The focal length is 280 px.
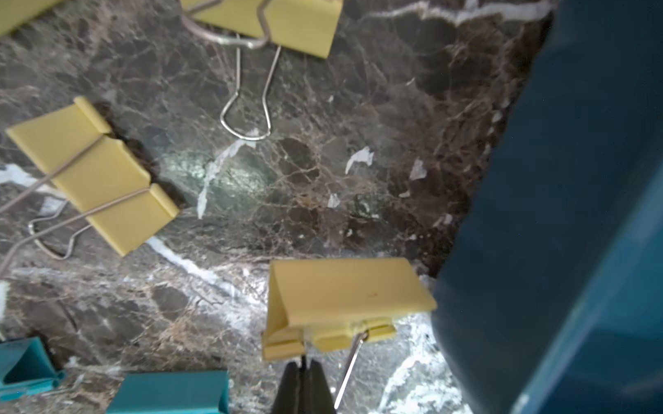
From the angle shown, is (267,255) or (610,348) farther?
(610,348)

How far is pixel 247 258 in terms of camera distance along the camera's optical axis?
118 millimetres

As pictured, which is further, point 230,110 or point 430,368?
point 430,368

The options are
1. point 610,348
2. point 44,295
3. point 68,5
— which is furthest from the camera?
point 610,348

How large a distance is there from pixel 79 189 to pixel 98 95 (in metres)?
0.035

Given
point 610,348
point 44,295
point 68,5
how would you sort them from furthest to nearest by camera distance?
point 610,348
point 44,295
point 68,5

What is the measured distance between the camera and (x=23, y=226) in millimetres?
102

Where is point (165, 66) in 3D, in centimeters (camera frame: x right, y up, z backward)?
(-6.1, 4.8, -9.7)

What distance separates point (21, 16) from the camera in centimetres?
8.3

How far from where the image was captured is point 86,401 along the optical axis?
4.93 inches

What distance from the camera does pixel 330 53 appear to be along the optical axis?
0.103 m

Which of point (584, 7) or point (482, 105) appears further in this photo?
point (482, 105)

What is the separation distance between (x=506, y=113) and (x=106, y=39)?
15.1cm

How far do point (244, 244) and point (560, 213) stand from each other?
4.07 inches

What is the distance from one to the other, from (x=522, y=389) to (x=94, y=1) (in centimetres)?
16.4

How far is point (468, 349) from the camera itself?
0.089 meters

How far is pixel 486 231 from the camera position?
101mm

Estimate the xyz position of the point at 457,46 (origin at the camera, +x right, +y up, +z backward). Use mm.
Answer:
(45, 55, -109)

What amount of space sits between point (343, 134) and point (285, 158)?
0.081ft

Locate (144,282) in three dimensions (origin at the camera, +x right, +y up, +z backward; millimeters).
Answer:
(-84, -32, -114)

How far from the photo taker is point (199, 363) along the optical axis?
5.02 inches

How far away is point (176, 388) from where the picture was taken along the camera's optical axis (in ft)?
0.390

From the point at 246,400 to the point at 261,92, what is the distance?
0.460ft
